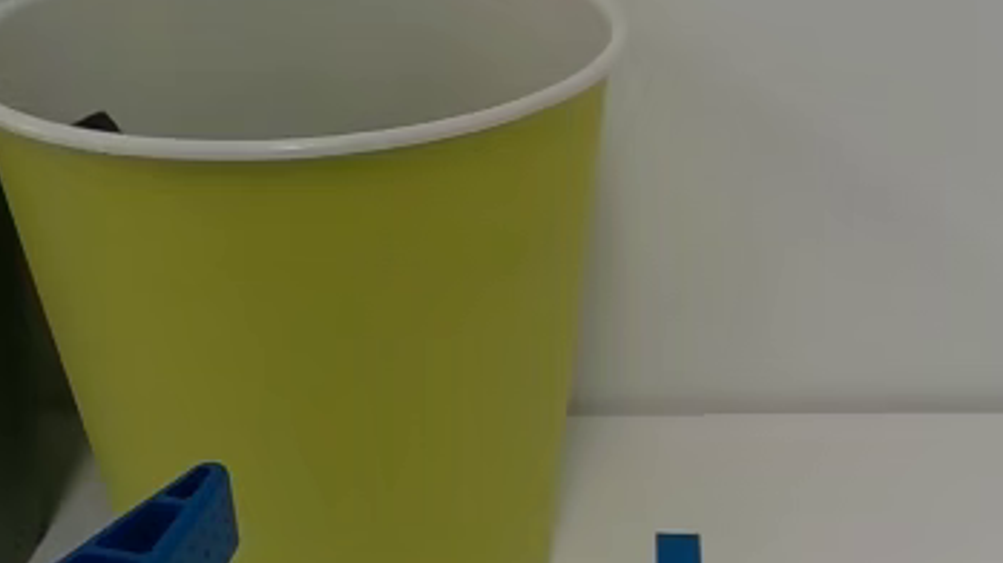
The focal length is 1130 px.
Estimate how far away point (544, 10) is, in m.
0.430
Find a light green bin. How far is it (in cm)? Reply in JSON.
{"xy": [317, 389], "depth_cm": 32.2}
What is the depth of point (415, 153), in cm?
29.0
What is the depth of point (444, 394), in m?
0.343
